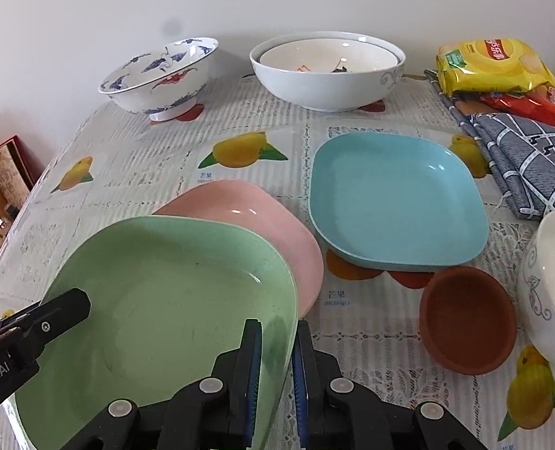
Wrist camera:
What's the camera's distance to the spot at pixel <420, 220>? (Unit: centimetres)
22.1
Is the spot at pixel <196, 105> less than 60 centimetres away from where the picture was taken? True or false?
True
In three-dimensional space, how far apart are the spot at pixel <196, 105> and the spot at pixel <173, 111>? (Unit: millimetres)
41
